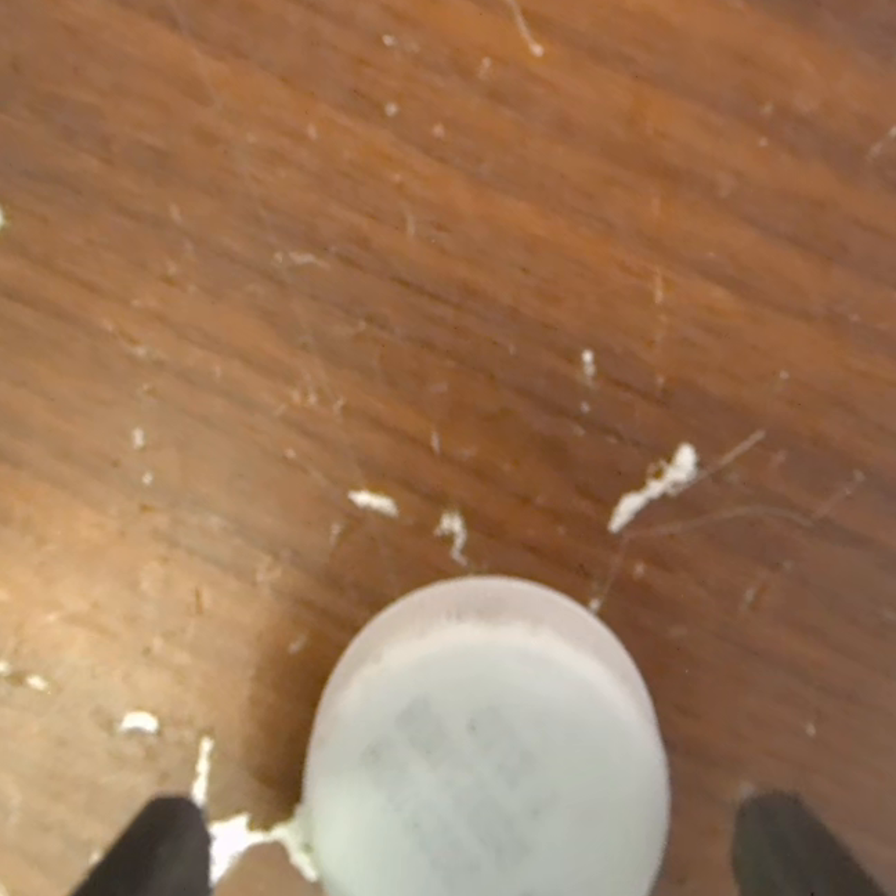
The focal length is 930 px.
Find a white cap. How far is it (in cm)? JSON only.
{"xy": [480, 791], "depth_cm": 10.0}
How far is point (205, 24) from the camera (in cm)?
10.8
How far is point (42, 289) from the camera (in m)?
0.109
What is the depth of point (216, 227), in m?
0.109
